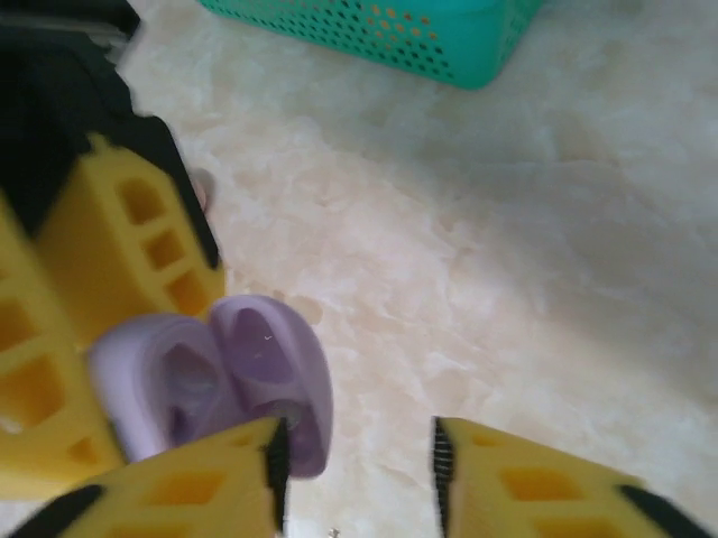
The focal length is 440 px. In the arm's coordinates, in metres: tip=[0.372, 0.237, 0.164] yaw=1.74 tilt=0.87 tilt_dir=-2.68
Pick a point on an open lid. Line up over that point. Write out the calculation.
Open lid: at (275, 377)
Spot straight below the gripper: (456, 443)
Gap right in the picture ≈ -0.017 m
Gap up in the picture ≈ 0.013 m
Picture right, in the arm's axes = (cos(yaw), sin(yaw)) = (cos(1.74), sin(1.74)) = (-0.168, 0.986)
Picture up, in the arm's axes = (-sin(yaw), cos(yaw)) = (-0.986, -0.168)
Move = gap right * picture right + gap up * picture up = -0.017 * (-0.168, 0.986) + 0.013 * (-0.986, -0.168) = (-0.010, -0.019) m
Goal = tip + move = (0.372, 0.237) + (-0.010, -0.019) = (0.362, 0.218) m
Length of the move = sqrt((-0.010)^2 + (-0.019)^2) = 0.021 m
Lined up to begin with (within 0.02 m)? 0.021 >= 0.02, so no
